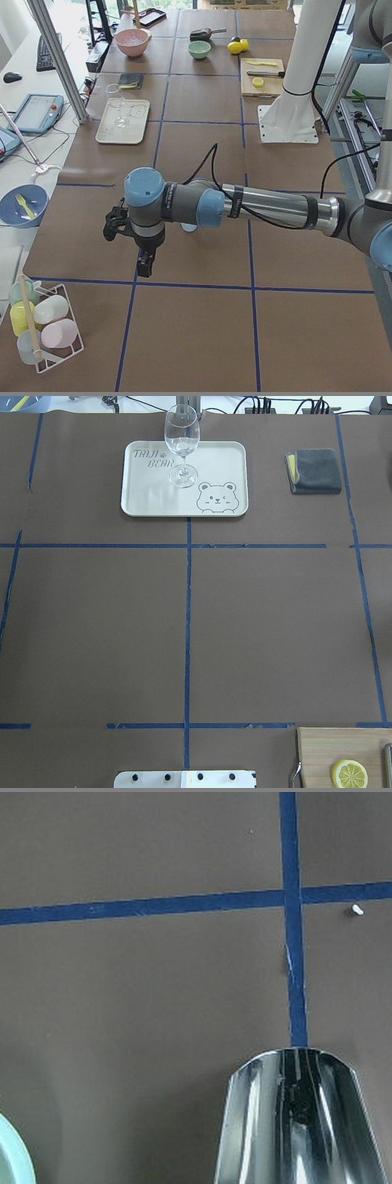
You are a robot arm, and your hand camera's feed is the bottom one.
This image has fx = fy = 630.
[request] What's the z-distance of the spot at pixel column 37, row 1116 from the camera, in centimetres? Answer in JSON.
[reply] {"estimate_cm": 40.5}
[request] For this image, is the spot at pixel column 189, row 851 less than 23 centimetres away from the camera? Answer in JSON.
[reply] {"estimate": false}
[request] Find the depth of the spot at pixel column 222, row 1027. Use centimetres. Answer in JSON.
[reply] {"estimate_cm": 37.7}
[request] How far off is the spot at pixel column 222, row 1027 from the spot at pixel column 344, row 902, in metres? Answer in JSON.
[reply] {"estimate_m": 0.104}
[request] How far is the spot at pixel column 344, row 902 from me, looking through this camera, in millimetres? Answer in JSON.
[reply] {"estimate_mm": 361}
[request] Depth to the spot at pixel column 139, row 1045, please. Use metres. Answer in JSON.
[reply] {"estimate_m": 0.389}
